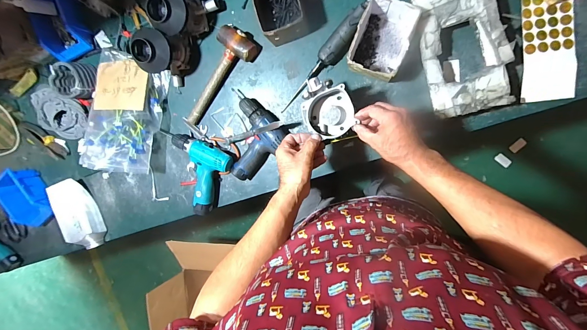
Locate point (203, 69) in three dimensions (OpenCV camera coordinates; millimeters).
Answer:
(-248, -264, 758)

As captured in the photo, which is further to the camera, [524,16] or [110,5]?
[110,5]

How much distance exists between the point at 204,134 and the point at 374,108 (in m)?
0.508

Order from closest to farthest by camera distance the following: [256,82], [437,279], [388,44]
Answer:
[437,279] < [388,44] < [256,82]

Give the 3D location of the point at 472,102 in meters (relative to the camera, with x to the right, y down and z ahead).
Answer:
(0.379, -0.132, 0.583)

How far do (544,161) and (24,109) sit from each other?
2089mm

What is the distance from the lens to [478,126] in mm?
636

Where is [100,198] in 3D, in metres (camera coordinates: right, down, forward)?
(-0.627, 0.108, 0.891)

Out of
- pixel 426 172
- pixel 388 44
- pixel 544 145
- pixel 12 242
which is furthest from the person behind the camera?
pixel 544 145

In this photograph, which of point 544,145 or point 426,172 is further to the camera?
point 544,145

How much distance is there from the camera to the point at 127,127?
30.29 inches

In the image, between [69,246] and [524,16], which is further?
[69,246]

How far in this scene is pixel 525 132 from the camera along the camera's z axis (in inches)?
48.24

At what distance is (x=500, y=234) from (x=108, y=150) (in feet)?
3.107

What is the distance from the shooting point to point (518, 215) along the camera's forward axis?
0.346 m

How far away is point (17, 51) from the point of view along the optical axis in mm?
803

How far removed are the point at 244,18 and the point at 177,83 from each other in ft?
0.848

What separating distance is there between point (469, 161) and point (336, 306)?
1329 mm

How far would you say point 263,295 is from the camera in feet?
0.898

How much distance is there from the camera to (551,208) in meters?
1.286

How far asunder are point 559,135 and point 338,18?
120.8cm

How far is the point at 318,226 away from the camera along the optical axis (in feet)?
1.297

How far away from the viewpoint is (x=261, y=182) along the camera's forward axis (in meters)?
0.779
